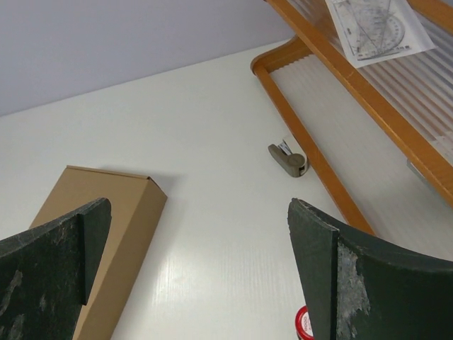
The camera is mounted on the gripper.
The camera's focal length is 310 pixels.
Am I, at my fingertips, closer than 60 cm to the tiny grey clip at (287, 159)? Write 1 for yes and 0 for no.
1
